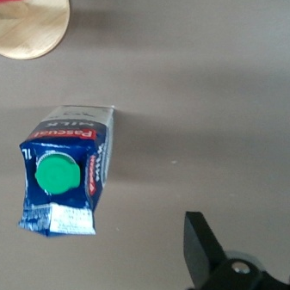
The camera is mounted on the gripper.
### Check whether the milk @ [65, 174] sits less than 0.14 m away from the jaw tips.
yep

